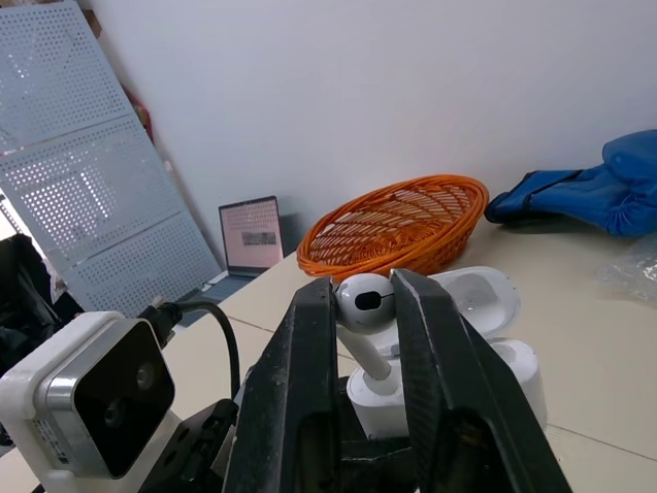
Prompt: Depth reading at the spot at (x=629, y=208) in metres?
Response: Estimated at 0.389 m.

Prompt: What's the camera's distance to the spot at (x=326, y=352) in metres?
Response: 0.068 m.

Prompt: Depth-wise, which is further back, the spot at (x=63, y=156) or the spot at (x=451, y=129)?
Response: The spot at (x=63, y=156) is farther.

